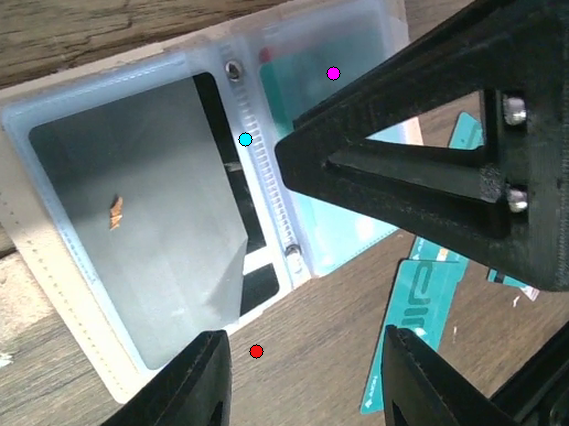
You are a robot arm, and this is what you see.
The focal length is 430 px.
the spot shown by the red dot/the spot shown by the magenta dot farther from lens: The spot shown by the red dot
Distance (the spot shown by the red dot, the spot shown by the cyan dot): 8.8 cm
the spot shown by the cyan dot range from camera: 14.7 cm
